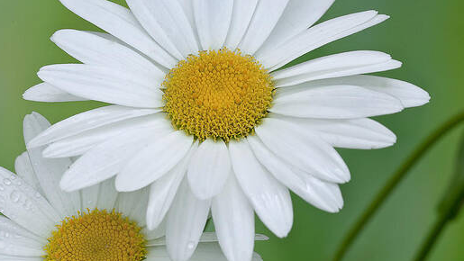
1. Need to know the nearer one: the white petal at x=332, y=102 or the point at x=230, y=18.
The white petal at x=332, y=102
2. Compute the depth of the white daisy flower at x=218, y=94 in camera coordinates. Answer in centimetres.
16 centimeters
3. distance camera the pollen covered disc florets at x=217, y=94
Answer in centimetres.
16 centimeters
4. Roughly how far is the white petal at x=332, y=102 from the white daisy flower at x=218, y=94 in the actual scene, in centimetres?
2 centimeters
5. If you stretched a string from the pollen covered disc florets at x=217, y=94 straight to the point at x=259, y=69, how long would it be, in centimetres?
1 centimeter
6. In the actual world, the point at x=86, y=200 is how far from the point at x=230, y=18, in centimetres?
4 centimeters
